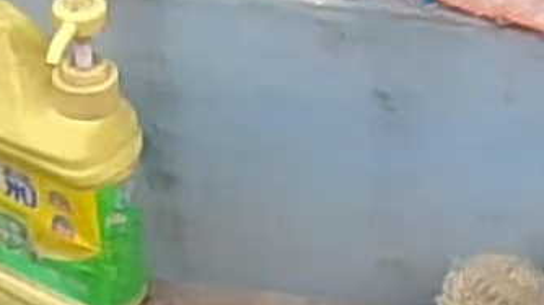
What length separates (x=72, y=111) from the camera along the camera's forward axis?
0.62 m

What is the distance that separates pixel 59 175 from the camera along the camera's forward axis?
62.9 cm

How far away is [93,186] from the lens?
635mm

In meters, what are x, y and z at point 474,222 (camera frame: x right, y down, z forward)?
(0.130, 0.045, 0.739)

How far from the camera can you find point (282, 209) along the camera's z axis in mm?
749

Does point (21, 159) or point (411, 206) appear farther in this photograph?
point (411, 206)

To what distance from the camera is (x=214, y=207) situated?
2.520ft

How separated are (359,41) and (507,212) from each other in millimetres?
168

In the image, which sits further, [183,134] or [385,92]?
[183,134]

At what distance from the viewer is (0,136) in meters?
0.63

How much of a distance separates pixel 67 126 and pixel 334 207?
0.645 ft

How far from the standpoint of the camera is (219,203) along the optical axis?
76.1 centimetres

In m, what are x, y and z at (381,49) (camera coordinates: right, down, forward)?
(0.061, -0.057, 0.639)

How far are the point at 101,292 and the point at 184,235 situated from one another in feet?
0.37

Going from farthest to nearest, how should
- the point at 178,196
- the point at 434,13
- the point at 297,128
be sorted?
the point at 178,196 → the point at 297,128 → the point at 434,13

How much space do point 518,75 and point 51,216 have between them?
0.28 m

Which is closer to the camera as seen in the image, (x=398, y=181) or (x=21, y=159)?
(x=21, y=159)

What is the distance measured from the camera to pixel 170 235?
2.598ft

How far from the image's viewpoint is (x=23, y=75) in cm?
62.3

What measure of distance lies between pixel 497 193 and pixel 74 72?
0.904 ft

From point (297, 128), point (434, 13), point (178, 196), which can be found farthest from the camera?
point (178, 196)

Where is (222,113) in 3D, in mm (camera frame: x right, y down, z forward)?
(-30, -24, 707)

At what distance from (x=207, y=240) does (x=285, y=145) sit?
113mm
